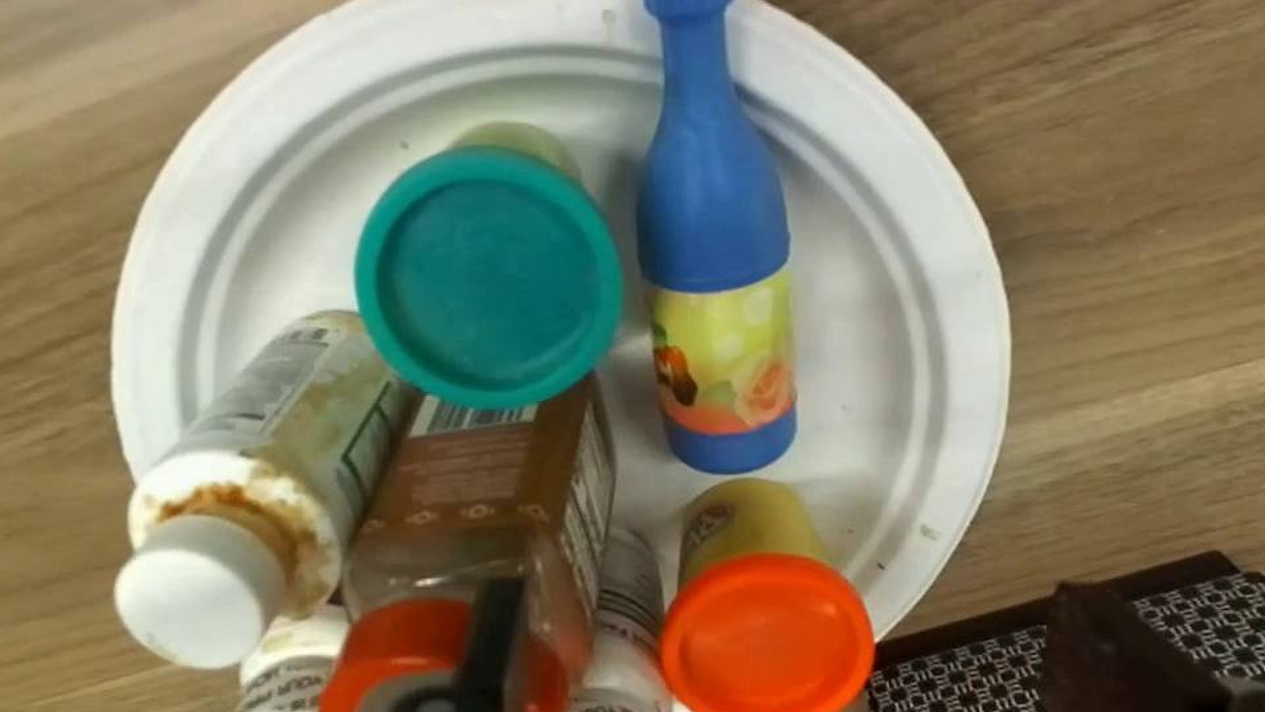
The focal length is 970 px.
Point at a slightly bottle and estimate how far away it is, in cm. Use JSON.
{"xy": [252, 496], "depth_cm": 18.0}
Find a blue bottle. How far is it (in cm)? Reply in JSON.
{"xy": [711, 192], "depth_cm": 19.3}
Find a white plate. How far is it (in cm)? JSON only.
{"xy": [405, 69], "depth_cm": 20.0}
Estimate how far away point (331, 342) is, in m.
0.222
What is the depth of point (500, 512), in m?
0.187
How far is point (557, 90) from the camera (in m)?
0.213
